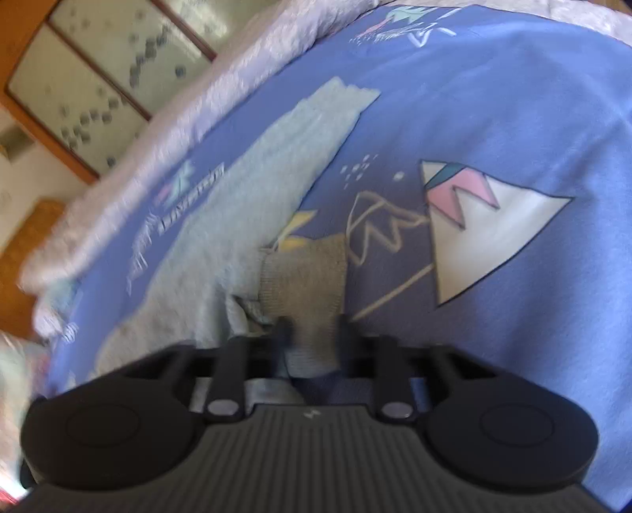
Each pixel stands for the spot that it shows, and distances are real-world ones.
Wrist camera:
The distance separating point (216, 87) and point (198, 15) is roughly 1.50 m.
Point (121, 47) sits 1.39 m from the camera.
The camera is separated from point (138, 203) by 0.80 m.
